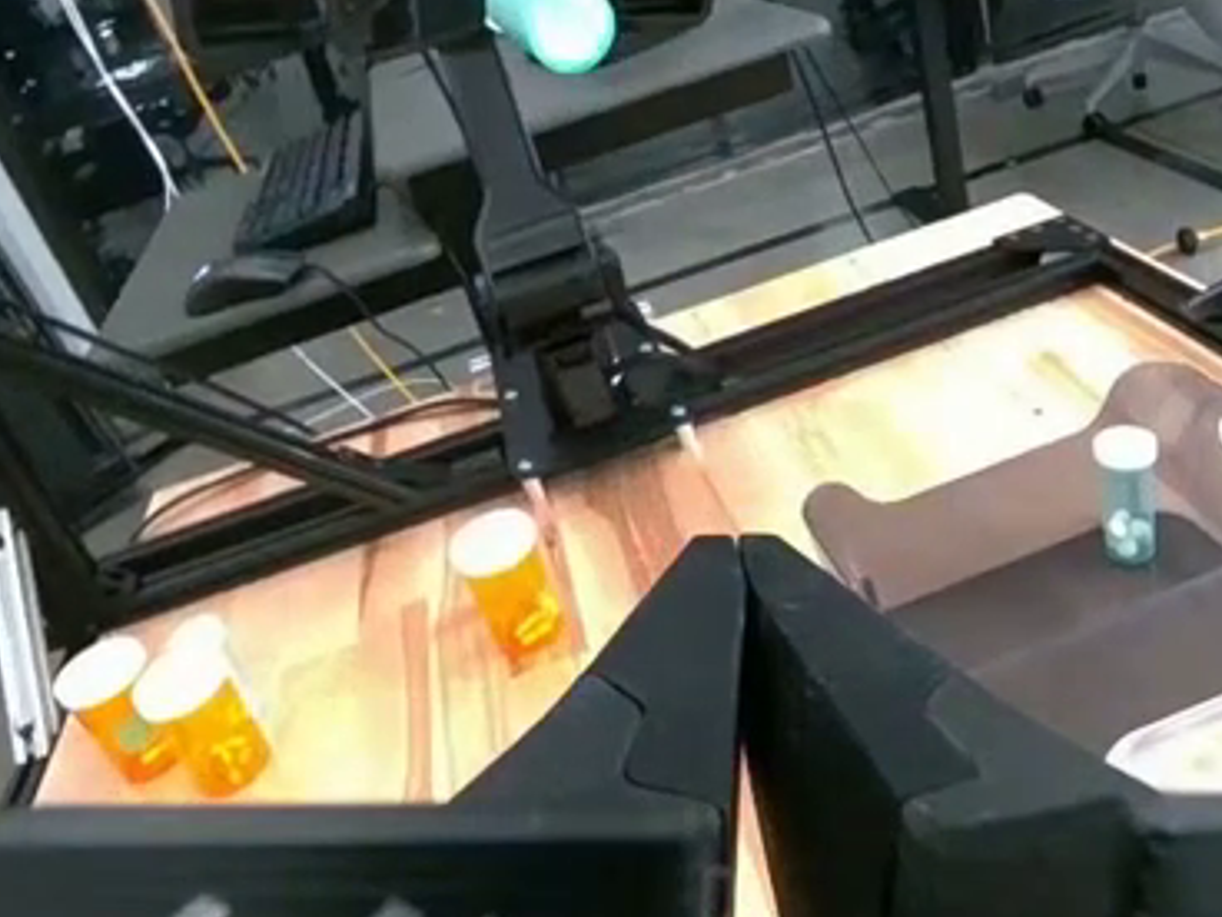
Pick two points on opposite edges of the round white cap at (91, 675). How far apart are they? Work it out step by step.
Actual size ≈ 4.8 cm
Edges: (54, 695), (143, 650)
Size in the image = √((143 − 54)² + (695 − 650)²) = 100 px
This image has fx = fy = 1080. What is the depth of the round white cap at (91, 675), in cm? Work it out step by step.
Distance from the camera = focal length × actual size / size in the image = 1080 × 4.8 / 100 = 51.8 cm
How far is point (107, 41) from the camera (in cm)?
325.7
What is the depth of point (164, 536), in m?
0.747
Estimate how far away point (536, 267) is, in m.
0.669
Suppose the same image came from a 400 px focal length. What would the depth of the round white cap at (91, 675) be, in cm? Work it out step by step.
Distance from the camera = focal length × actual size / size in the image = 400 × 4.8 / 100 = 19.2 cm
